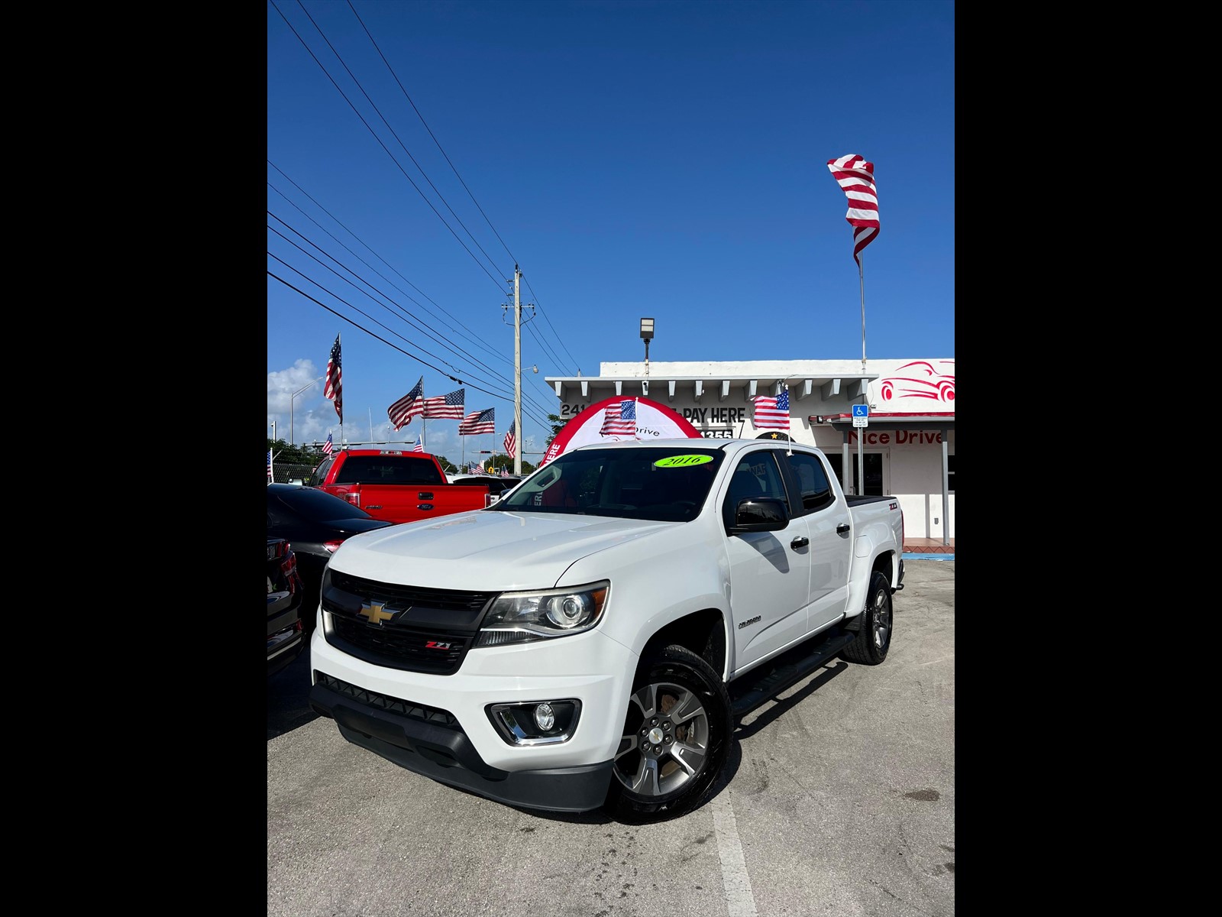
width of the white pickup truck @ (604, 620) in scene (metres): 2.20
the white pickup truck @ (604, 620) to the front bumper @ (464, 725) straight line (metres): 0.93
